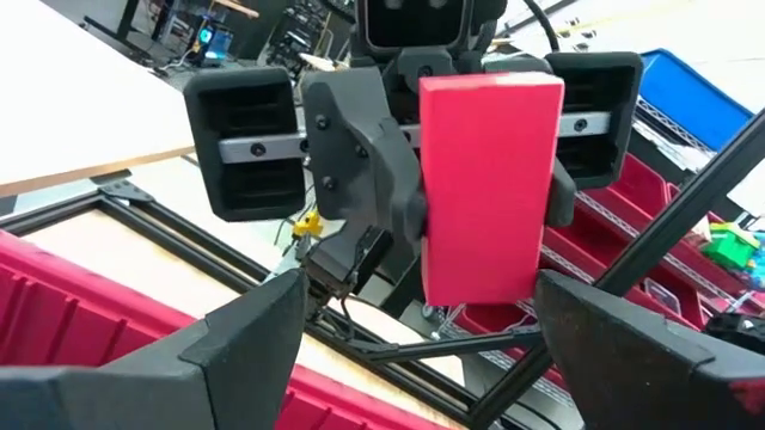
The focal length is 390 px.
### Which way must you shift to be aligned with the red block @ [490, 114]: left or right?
Right

